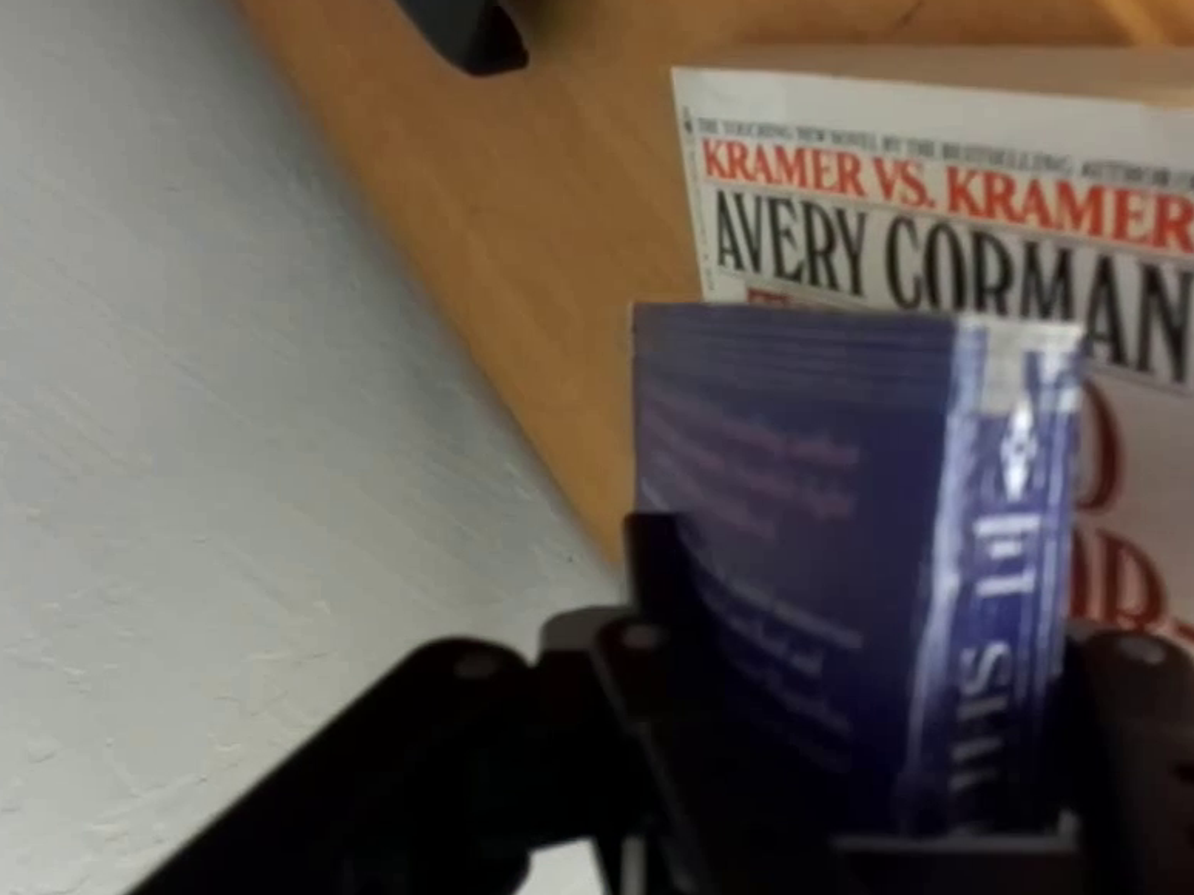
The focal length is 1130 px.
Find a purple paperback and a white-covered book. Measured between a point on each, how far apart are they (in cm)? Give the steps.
Purple paperback: pixel (850, 434), depth: about 12.0 cm
White-covered book: pixel (1117, 190), depth: about 14.4 cm
Gap across the image: about 5.1 cm
Depth gap = 14.4 - 12.0 = 2.4 cm
Total distance = sqrt(gap across the image^2 + depth gap^2) = sqrt(5.1^2 + 2.4^2) = 5.6 cm
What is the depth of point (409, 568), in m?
0.35
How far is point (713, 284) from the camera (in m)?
0.22
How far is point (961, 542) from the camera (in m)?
0.11
